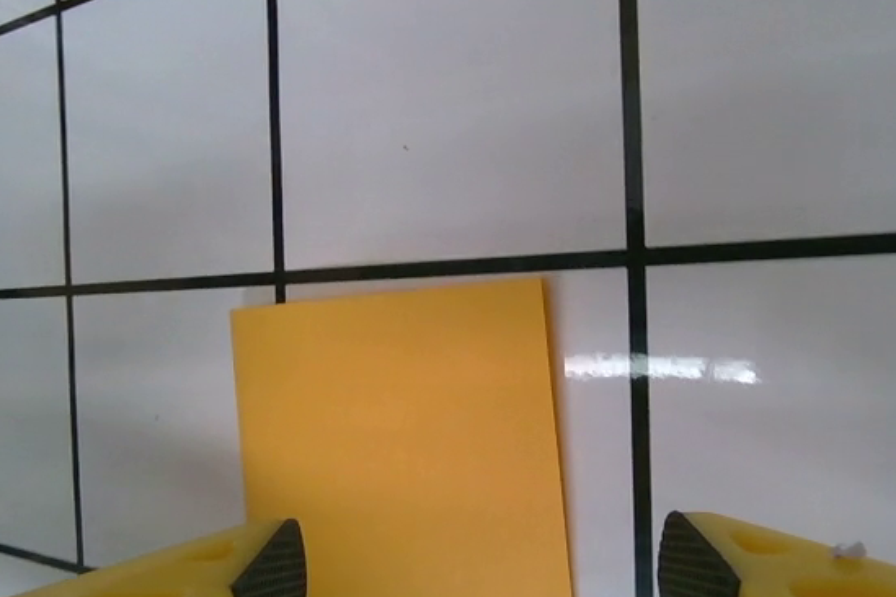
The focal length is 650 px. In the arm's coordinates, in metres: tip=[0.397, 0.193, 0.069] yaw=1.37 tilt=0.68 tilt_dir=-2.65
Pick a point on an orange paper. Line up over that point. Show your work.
Orange paper: at (397, 418)
Spot straight below the gripper: (595, 474)
Gap right in the image ≈ -0.051 m
Gap up in the image ≈ 0.011 m
Image right, in the arm's axes = (cos(yaw), sin(yaw)) = (cos(1.37), sin(1.37)) = (0.199, 0.980)
Image up, in the arm's axes = (-sin(yaw), cos(yaw)) = (-0.980, 0.199)
Move = gap right × image right + gap up × image up = -0.051 × (0.199, 0.980) + 0.011 × (-0.980, 0.199) = (-0.021, -0.048) m
Target = tip + move = (0.397, 0.193) + (-0.021, -0.048) = (0.376, 0.145) m
Distance to move = √((-0.021)² + (-0.048)²) = 0.052 m
Lined up before the move (within 0.02 m)? 0.052 ≥ 0.02, so no
